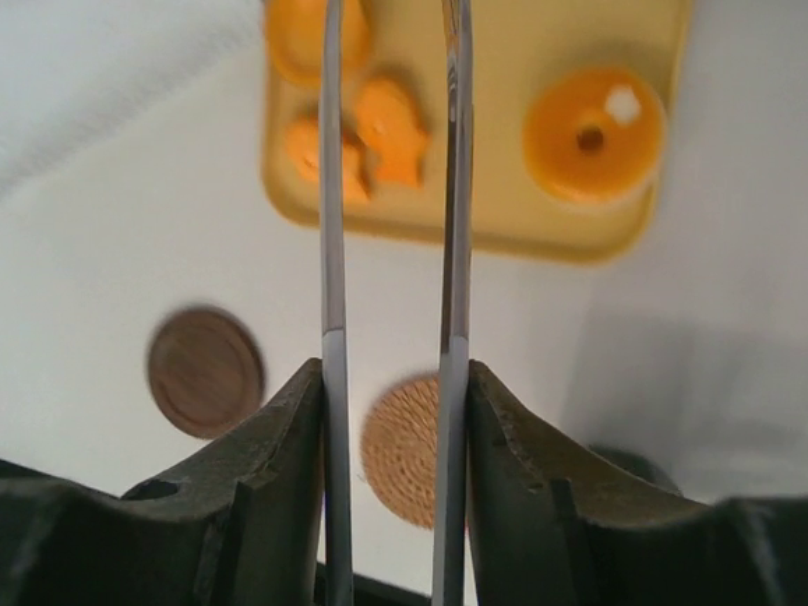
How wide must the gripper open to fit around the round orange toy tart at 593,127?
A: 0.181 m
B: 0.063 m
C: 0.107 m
B: 0.063 m
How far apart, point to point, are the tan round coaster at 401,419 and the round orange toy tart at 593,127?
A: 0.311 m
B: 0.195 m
B: 0.195 m
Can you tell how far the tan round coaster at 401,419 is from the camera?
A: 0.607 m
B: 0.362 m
B: 0.362 m
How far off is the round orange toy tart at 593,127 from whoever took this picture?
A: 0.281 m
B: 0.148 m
A: 0.281 m
